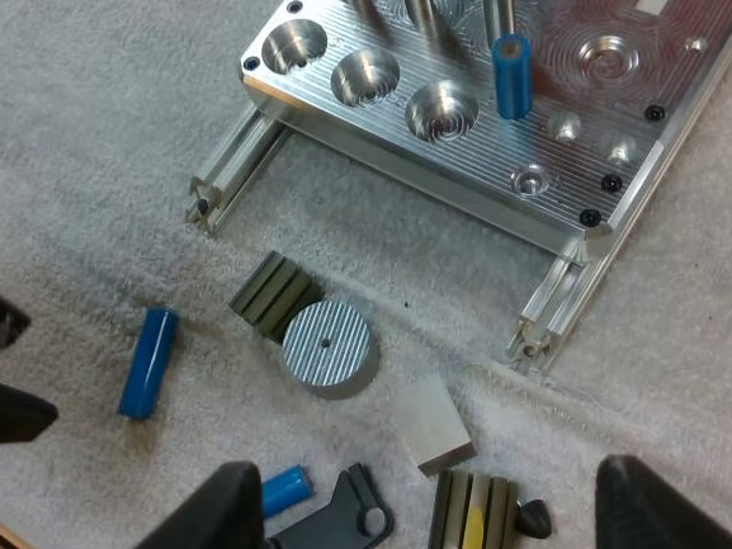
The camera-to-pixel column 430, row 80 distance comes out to 44 centimeters.
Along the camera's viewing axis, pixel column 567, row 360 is 42 centimeters out.
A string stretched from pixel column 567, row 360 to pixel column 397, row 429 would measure 10 centimeters.
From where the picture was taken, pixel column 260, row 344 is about 46 centimeters away.
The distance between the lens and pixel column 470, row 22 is 45 centimeters.
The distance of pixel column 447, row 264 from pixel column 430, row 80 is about 10 centimeters.
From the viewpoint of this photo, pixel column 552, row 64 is 42 centimeters away.
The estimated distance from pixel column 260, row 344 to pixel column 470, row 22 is 22 centimeters.
